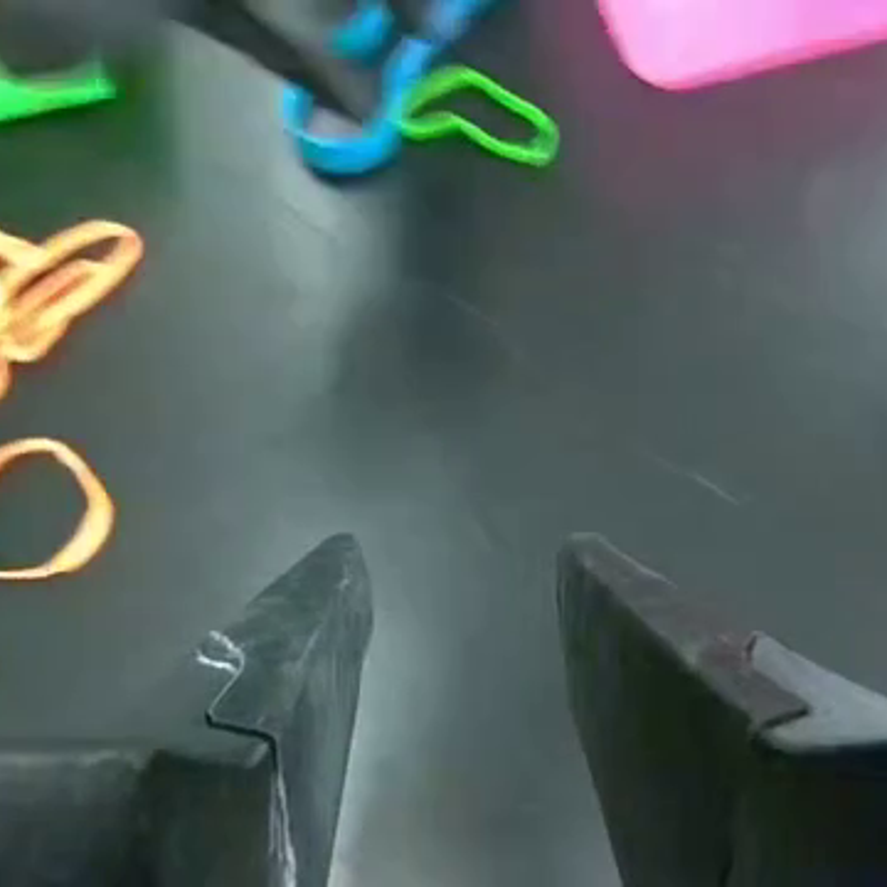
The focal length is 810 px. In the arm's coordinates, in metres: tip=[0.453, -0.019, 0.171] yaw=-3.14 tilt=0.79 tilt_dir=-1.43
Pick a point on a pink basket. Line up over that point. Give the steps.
Pink basket: pixel (688, 40)
Where the gripper would land: (503, 706)
Error right in the image ≈ 0.094 m
Error up in the image ≈ 0.270 m
Image right, in the arm's axes = (cos(yaw), sin(yaw)) = (cos(-3.14), sin(-3.14)) = (-1.000, -0.002)
Image up, in the arm's axes = (-sin(yaw), cos(yaw)) = (0.002, -1.000)
Move = error right · image right + error up · image up = 0.094 · (-1.000, -0.002) + 0.270 · (0.002, -1.000) = (-0.093, -0.270) m
Goal = tip + move = (0.453, -0.019) + (-0.093, -0.270) = (0.360, -0.289) m
Length of the move = √((-0.093)² + (-0.270)²) = 0.286 m
Lined up before moving (within 0.02 m)? 0.286 ≥ 0.02, so no
